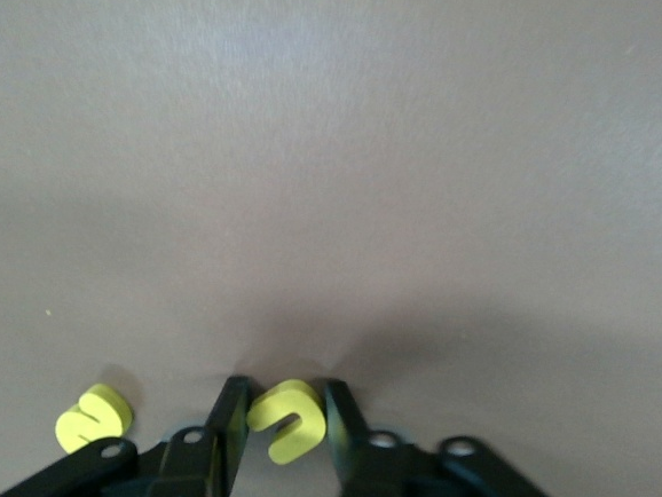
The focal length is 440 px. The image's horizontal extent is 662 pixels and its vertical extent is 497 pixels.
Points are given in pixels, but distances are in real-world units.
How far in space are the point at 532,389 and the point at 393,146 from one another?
0.10 meters

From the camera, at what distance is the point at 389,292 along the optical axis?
0.499ft

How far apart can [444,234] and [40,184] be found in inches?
5.61

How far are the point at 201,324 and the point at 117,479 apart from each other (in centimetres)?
6.1

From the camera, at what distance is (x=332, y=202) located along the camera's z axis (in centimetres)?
15.0

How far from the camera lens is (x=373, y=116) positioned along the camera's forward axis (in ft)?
0.48

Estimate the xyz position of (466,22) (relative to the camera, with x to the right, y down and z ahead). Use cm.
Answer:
(4.4, -7.3, 14.1)

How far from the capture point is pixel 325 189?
14.9cm

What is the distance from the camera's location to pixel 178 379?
160 mm

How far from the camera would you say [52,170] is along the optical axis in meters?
0.15

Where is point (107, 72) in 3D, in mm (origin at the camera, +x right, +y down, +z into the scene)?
(-77, -60, 149)

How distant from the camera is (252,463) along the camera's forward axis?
6.36 inches

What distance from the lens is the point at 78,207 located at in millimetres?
154

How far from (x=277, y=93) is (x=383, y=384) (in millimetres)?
106

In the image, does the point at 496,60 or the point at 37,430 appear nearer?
the point at 496,60

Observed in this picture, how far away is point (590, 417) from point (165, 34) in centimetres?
19.5

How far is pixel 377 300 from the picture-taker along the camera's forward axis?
15.3 cm

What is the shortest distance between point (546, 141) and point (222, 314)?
123mm

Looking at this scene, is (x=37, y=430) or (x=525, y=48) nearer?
(x=525, y=48)

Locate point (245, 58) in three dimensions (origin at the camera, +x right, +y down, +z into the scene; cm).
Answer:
(-2.8, -6.3, 14.6)
